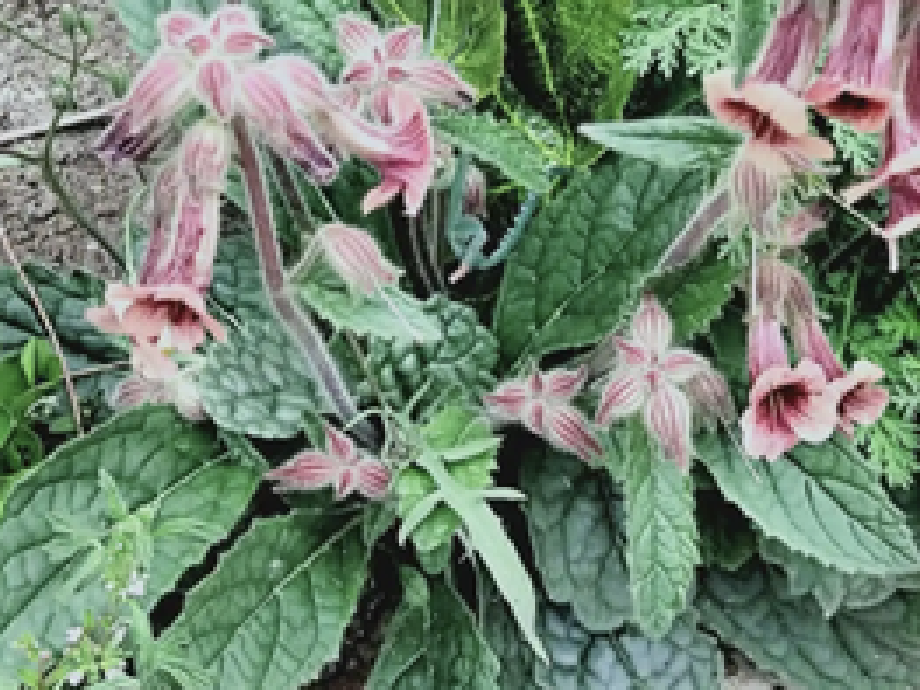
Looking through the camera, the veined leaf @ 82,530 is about 52.4 cm away.
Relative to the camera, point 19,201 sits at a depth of 65.8 cm.
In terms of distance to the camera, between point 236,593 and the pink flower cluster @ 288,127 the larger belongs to point 236,593.
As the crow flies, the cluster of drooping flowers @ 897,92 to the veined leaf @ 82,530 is 19.1 cm.
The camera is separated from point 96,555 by 50.3 cm.
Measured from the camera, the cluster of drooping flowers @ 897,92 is 47.9 cm away.
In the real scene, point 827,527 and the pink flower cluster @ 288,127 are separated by 15.8 cm, point to point.
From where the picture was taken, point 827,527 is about 55.3 cm away.
